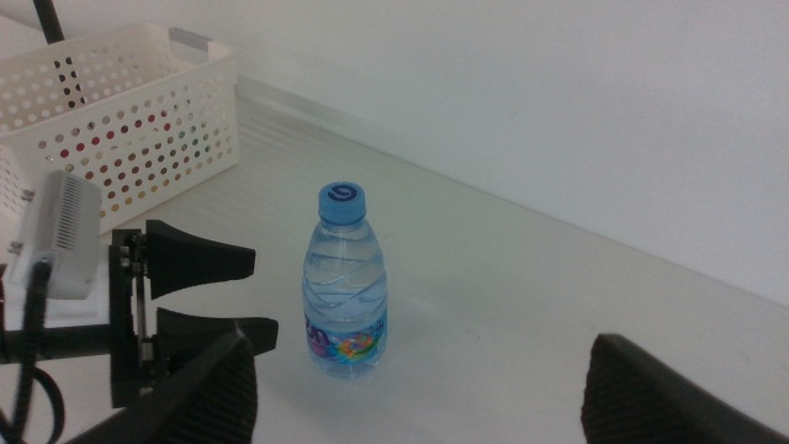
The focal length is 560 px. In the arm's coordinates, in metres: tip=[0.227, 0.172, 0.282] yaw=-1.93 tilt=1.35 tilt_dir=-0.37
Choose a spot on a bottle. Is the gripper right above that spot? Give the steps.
Bottle: pixel (343, 283)
Going straight down, the gripper lands: below the image
Error right in the image ≈ -0.038 m
Error up in the image ≈ 0.218 m
Image right, in the arm's axes = (cos(yaw), sin(yaw)) = (cos(-1.93), sin(-1.93)) = (-0.352, -0.936)
Image up, in the arm's axes = (-sin(yaw), cos(yaw)) = (0.936, -0.352)
Move = error right * image right + error up * image up = -0.038 * (-0.352, -0.936) + 0.218 * (0.936, -0.352) = (0.217, -0.041) m
Goal = tip + move = (0.227, 0.172) + (0.217, -0.041) = (0.444, 0.131) m
Length of the move = sqrt(0.217^2 + (-0.041)^2) = 0.221 m
Lined up (within 0.02 m)? 0.221 >= 0.02, so no
